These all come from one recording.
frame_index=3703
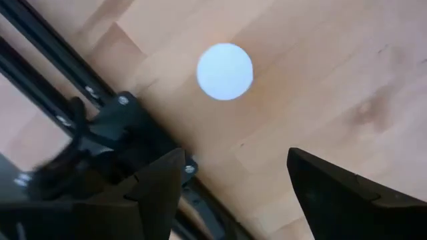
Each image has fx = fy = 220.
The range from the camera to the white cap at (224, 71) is 16.7 cm.
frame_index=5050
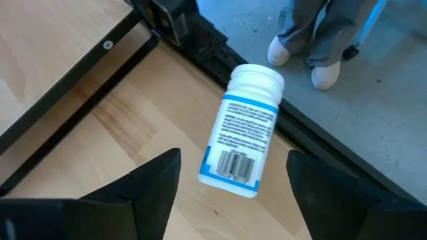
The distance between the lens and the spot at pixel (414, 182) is 69.1 cm.
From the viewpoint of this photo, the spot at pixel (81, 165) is 20.8 cm away.
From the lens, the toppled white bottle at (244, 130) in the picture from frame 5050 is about 13.9 cm away.
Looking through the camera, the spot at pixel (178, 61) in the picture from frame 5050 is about 22.1 cm away.
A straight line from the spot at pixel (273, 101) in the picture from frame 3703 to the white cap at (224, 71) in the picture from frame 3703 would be 9.4 cm long.
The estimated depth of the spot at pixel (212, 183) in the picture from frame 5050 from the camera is 13.4 cm.
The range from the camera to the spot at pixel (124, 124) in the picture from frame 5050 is 21.3 cm.
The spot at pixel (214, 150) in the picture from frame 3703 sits 26.7 cm from the camera.
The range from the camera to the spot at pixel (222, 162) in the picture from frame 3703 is 27.2 cm.
